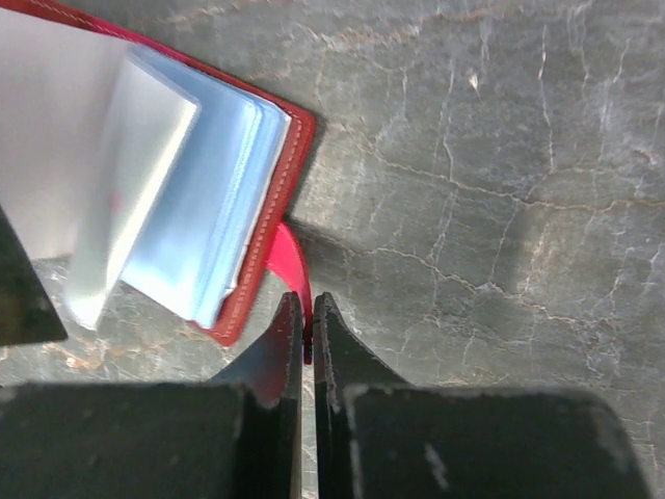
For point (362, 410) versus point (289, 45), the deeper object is point (289, 45).
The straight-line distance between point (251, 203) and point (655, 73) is 12.9 centimeters.
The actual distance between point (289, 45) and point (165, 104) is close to 5.1 centimeters.
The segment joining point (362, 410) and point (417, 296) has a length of 13.4 centimeters.
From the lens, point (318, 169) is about 16.6 centimeters away.
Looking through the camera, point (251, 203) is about 16.5 centimeters away.
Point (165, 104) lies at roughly 13.6 centimeters from the camera.
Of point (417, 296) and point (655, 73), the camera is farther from point (417, 296).
